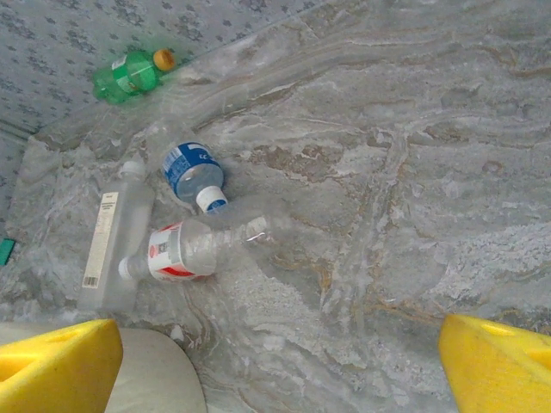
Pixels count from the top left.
Input: How far is the blue-labelled bottle near [194, 172] from where the fingertips are (metres)? Roughly is fine.
Output: About 0.31 m.
Input: How far do I need to slide sideways to line up with the red-labelled bottle near [185, 251] (metres)? Roughly is fine.
Output: Left: 0.09 m.
